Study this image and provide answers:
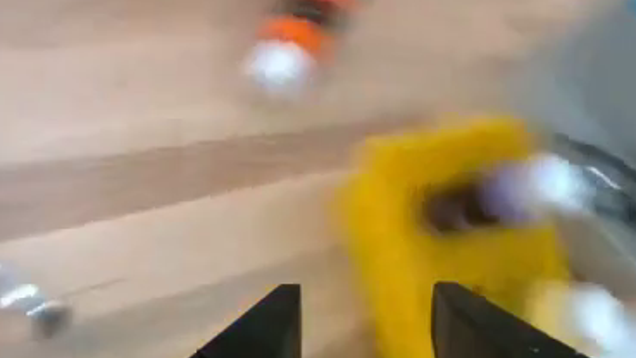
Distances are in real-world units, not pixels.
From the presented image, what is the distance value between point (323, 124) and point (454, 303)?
25.5cm

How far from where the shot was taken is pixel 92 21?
0.29 meters

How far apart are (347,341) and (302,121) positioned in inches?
5.19

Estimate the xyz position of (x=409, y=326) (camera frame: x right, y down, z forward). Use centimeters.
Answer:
(4.6, 7.4, 27.5)

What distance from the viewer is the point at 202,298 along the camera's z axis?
0.935ft

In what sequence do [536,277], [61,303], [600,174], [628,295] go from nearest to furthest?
[61,303] → [536,277] → [628,295] → [600,174]

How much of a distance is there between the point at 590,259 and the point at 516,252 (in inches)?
3.00

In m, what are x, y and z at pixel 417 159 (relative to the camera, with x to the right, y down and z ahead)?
(0.057, -0.011, 0.321)

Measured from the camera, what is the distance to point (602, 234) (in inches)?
13.75

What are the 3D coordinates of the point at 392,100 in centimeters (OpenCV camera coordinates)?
(4.9, -5.1, 37.0)

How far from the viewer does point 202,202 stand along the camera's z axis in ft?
0.97

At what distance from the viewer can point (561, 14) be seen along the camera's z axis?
473 millimetres

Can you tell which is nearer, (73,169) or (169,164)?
(73,169)

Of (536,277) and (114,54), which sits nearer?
(114,54)

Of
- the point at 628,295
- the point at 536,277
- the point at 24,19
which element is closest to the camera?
the point at 24,19

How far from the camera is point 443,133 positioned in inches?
12.06

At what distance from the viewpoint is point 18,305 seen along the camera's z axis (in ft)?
0.81

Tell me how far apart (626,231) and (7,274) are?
43.6 centimetres

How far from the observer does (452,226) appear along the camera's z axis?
0.32 m

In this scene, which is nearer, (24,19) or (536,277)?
(24,19)

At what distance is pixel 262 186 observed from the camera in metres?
0.31

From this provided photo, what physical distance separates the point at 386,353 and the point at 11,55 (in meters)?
0.25

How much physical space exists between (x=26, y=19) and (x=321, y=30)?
0.491 feet
